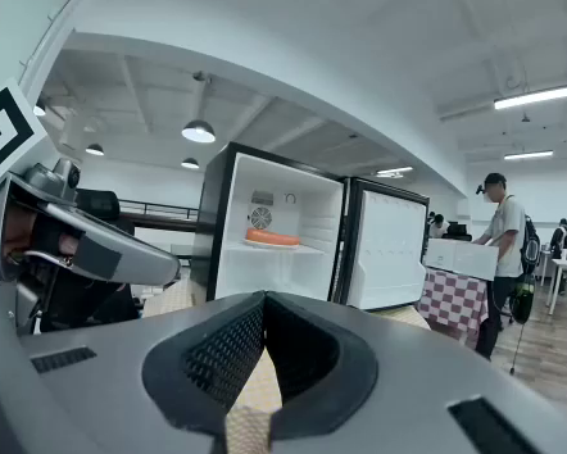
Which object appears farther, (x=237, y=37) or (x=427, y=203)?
(x=237, y=37)

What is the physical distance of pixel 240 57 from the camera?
1.10 m

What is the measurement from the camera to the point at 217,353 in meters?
0.07

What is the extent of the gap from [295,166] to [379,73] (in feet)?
8.72

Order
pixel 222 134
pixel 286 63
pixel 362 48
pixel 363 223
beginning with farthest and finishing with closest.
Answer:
1. pixel 222 134
2. pixel 362 48
3. pixel 286 63
4. pixel 363 223

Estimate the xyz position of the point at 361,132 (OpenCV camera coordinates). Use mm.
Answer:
(961, -1115, 2095)

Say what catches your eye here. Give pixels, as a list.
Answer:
- person [502, 244]

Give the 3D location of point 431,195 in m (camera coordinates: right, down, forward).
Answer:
(4.272, -0.779, 4.823)

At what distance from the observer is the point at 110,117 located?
309.0cm

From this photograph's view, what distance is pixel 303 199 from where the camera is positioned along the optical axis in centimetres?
79.6

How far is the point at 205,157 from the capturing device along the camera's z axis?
4845 millimetres

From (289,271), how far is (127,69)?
378.2 centimetres

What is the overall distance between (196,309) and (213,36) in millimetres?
1755

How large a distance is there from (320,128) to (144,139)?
4452 millimetres

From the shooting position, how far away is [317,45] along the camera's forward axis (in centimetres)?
144.7

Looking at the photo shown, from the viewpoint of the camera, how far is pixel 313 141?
14.567ft

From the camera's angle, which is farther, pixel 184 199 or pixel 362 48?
pixel 184 199

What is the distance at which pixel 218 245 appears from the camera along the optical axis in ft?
1.44
